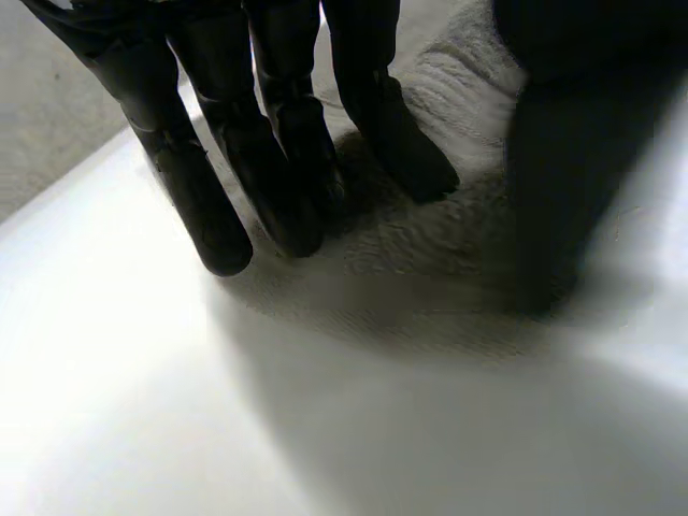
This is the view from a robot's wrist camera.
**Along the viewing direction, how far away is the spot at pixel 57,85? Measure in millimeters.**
I'd estimate 583 mm.

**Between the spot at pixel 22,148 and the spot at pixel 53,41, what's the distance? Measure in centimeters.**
Around 15.3 cm, point to point.

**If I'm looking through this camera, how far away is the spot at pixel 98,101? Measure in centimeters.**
About 61.4 cm from the camera.

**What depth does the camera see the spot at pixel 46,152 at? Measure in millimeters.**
Approximately 599 mm.

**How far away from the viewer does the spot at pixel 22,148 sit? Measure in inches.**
It's about 23.0 in away.

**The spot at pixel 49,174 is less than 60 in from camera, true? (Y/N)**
Y

